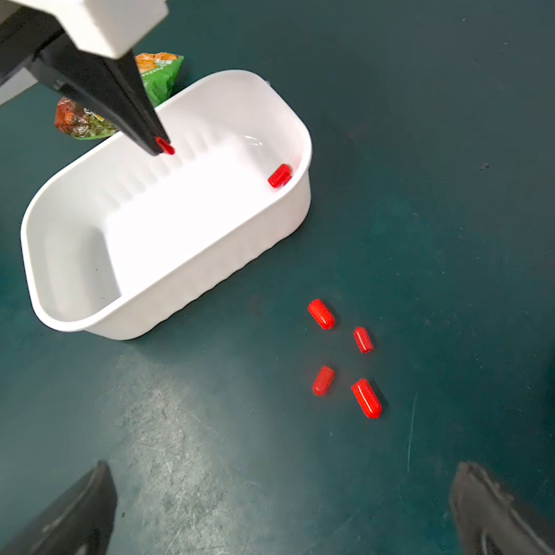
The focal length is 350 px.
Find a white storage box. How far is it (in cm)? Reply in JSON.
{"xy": [138, 226], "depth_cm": 37.6}
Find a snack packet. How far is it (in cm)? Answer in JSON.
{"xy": [78, 121], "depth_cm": 41.2}
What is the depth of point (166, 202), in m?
0.382
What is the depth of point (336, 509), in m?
0.232
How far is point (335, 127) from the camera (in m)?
0.376
